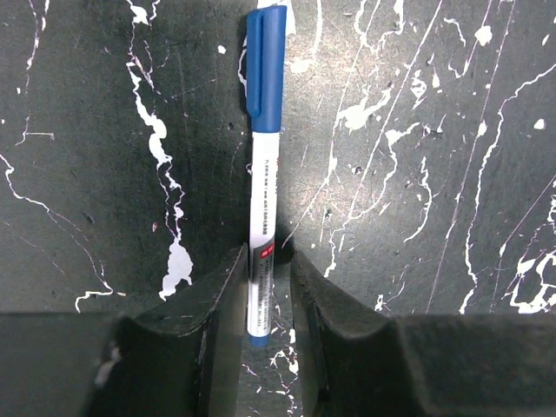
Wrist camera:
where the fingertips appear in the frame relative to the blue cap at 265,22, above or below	below
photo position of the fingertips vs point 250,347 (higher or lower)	higher
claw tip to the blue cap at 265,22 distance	89 millimeters
